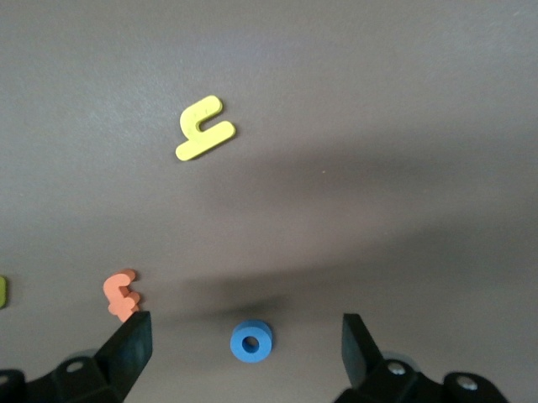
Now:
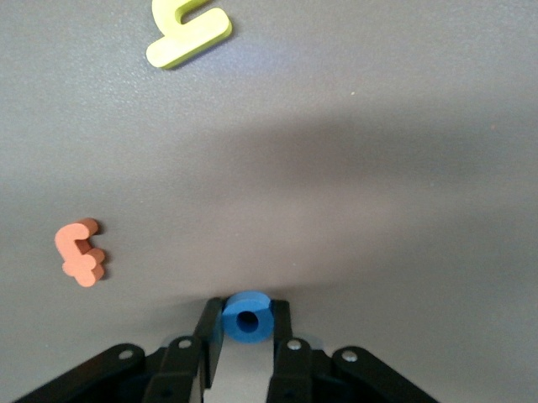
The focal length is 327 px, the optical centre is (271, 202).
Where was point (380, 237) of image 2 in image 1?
[350, 273]
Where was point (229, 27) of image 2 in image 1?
[234, 132]
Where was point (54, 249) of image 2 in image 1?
[102, 295]
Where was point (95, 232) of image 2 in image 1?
[133, 280]
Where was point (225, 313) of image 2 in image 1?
[233, 339]
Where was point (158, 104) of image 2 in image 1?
[182, 184]
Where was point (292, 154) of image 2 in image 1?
[282, 215]
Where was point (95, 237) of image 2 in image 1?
[133, 283]
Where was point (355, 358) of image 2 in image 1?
on the gripper
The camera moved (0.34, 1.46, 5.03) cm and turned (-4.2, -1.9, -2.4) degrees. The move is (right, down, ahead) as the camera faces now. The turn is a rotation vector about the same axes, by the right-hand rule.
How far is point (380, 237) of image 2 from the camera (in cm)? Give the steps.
Match in image 1: (350, 273)
Lens distortion: small
Without the rotation = (350, 273) rotated by (4.2, 1.9, 2.4) degrees = (358, 252)
Parallax in x = 358 - 380 = -22 px
Pixels from centre = 358 - 271 = 87 px
Depth = (focal length * move right - pixels from centre * move ahead) / parallax = (327 * 0.34 - 87 * 5.03) / (-22) = (111.18 - 437.61) / (-22) = -326.43 / (-22) = 14.8 cm
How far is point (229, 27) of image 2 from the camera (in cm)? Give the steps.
Match in image 1: (234, 132)
Lens distortion: small
Without the rotation = (234, 132) rotated by (4.2, 1.9, 2.4) degrees = (248, 105)
Parallax in y = 105 - 27 = 78 px
Pixels from centre = 105 - 202 = -97 px
Depth = (focal length * move down - pixels from centre * move ahead) / parallax = (327 * 1.46 - (-97) * 5.03) / 78 = (477.42 - (-487.91)) / 78 = 965.33 / 78 = 12.4 cm
